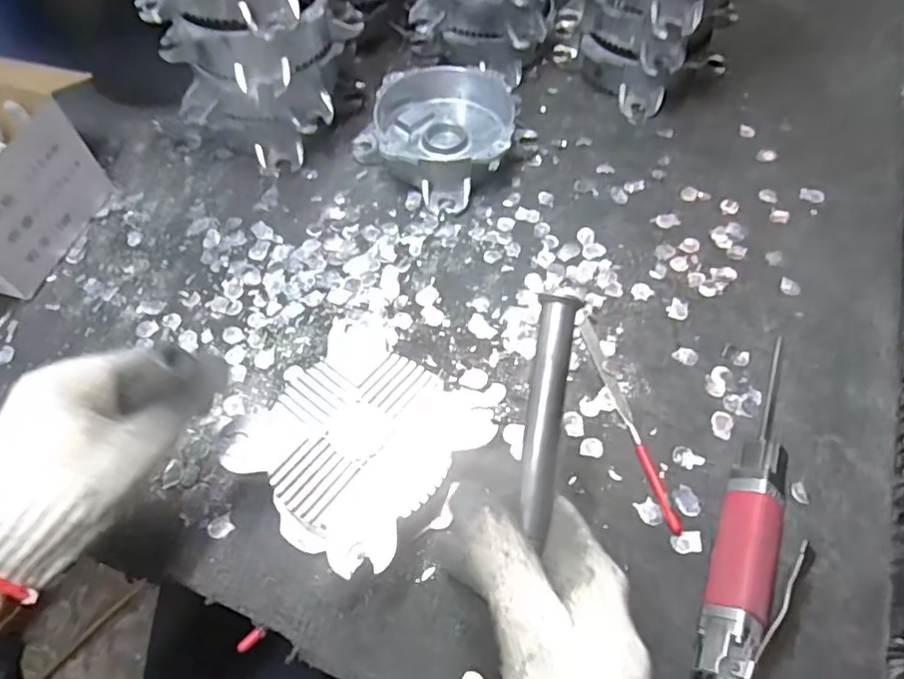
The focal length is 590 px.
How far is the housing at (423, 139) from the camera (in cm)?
54.0
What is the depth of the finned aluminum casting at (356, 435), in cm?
39.0
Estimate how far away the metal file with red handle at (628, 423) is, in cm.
41.5
